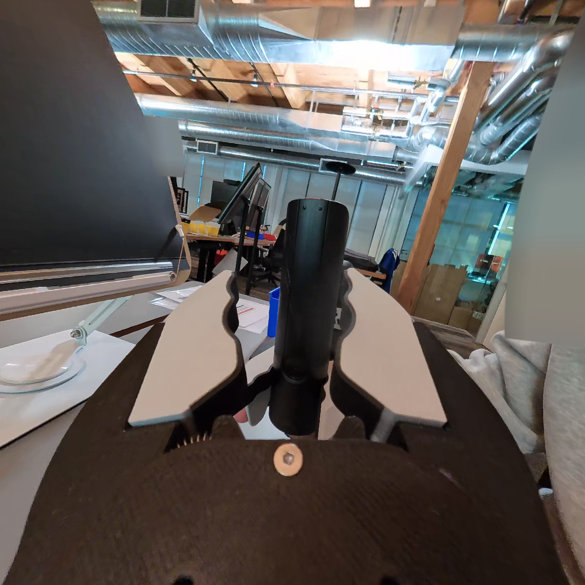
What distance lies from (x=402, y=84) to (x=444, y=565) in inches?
134.11

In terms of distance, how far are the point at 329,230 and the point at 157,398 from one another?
130 mm

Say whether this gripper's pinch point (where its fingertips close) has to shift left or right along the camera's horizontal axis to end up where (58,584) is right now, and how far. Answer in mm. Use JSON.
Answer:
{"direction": "left", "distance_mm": 33}

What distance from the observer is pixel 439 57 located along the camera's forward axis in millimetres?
2036

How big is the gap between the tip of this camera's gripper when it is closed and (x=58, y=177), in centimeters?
26.5

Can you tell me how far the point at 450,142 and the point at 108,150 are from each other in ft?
10.25

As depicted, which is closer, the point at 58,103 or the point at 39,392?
the point at 58,103

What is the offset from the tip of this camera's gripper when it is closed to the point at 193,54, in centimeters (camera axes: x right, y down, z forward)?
(-107.2, -257.3, 252.0)

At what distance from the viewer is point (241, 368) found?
0.07m

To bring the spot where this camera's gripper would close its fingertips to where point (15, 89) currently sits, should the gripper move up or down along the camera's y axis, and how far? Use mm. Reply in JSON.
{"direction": "up", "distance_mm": 173}

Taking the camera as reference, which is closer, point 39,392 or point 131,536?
point 131,536

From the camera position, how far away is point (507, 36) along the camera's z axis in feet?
6.13

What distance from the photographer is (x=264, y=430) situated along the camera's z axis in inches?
11.58

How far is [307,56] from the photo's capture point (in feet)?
7.72

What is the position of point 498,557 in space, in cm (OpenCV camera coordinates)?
(3.2, 4.2, 3.8)

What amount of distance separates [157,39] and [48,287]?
3.69 m

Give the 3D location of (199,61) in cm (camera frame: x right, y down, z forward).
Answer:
(-147.4, -367.1, 389.8)

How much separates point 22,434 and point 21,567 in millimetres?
293

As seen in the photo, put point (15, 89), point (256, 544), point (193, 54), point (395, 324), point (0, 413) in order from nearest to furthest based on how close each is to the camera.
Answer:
1. point (256, 544)
2. point (395, 324)
3. point (15, 89)
4. point (0, 413)
5. point (193, 54)

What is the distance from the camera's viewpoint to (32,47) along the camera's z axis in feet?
0.81

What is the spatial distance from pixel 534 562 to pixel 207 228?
10.138ft

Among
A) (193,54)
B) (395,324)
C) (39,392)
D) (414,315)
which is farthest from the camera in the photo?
(414,315)

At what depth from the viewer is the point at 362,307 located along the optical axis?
99 mm

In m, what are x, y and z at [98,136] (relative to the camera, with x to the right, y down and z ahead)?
(-0.227, -0.182, 0.287)

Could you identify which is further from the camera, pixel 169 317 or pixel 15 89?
pixel 15 89

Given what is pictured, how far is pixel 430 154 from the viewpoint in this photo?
3714 millimetres

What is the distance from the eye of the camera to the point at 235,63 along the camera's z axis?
13.199ft
